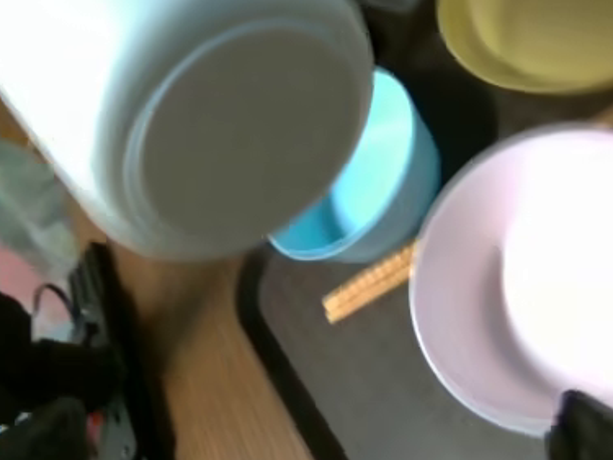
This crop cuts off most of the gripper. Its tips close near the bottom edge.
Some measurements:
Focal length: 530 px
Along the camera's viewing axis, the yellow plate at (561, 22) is 28.4 cm out.
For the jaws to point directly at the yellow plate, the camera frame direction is up.
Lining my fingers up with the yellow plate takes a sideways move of 13.4 cm to the right.
